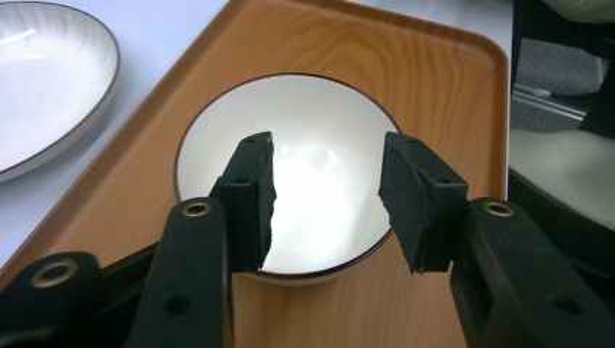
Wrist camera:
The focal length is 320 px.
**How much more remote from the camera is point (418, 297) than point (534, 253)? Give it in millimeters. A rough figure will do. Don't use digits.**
one hundred twenty-four millimetres

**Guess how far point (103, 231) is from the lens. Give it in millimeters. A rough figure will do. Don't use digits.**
one hundred ninety-nine millimetres

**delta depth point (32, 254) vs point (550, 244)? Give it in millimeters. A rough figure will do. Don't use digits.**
one hundred twenty millimetres

